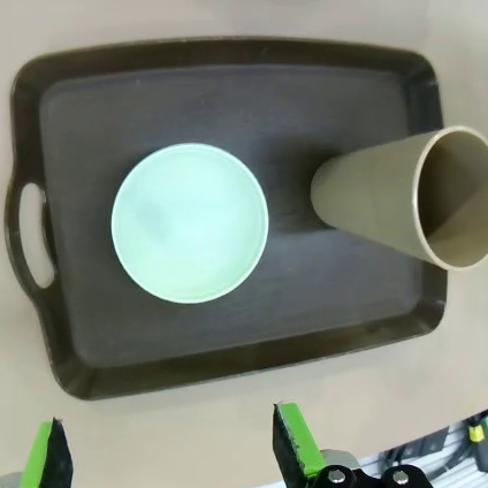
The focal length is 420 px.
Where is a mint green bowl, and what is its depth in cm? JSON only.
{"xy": [189, 221], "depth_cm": 34.3}
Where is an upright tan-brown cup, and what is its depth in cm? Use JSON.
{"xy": [410, 200], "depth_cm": 20.5}
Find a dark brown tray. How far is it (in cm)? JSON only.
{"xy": [192, 79], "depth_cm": 32.5}
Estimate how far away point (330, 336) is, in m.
0.39
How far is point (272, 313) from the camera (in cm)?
38.3
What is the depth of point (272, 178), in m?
0.35
